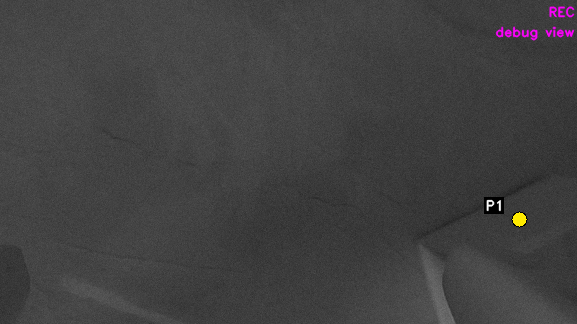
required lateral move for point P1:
right
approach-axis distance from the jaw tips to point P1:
10.8 cm
